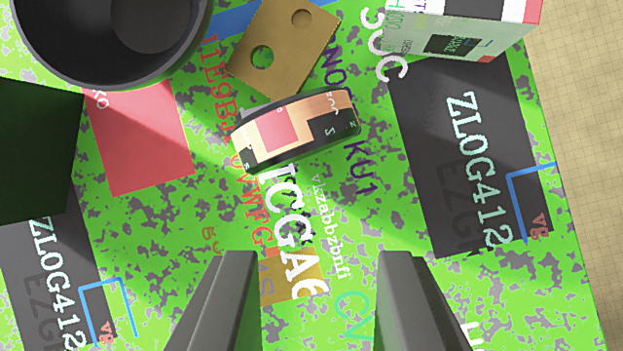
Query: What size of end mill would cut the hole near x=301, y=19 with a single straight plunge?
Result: about 1.6 centimeters
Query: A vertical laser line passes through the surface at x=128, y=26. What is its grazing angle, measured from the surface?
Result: about 90°
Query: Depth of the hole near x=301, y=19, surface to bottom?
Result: about 0.7 centimeters
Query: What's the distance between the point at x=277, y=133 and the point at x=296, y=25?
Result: about 11.9 centimeters
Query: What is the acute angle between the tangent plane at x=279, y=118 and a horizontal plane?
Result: about 0°
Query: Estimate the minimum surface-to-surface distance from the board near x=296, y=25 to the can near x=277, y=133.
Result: about 0.4 centimeters
